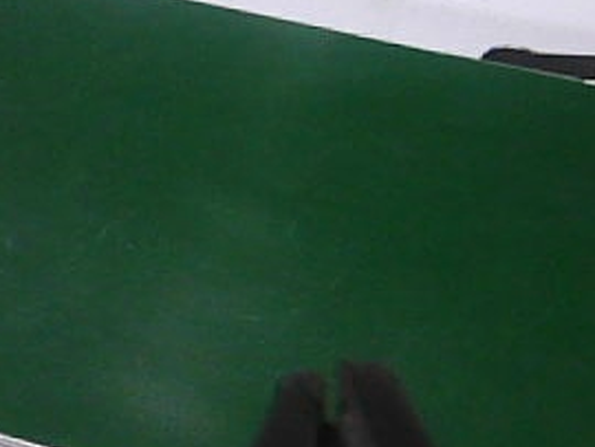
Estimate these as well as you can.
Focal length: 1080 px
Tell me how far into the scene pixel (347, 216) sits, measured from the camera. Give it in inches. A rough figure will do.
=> Roughly 12 inches.
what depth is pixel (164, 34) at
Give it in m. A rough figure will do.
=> Roughly 0.34 meters.
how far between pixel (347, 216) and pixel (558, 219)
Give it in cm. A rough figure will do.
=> Roughly 6 centimeters.
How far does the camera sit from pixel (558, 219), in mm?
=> Roughly 307 millimeters.
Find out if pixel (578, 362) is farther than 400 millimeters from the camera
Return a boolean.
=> False
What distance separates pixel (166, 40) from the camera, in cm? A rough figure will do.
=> Roughly 34 centimeters.
